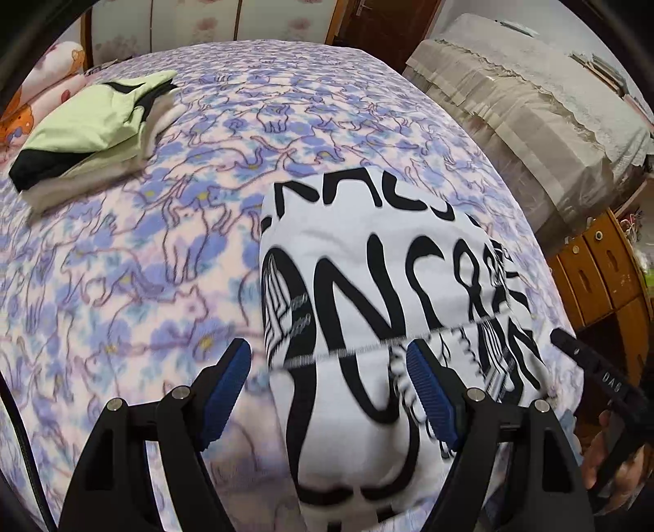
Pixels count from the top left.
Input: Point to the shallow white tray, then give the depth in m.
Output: Shallow white tray not found
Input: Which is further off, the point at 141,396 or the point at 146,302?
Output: point at 146,302
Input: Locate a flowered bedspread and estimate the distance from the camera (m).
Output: 143,266, 0.21m
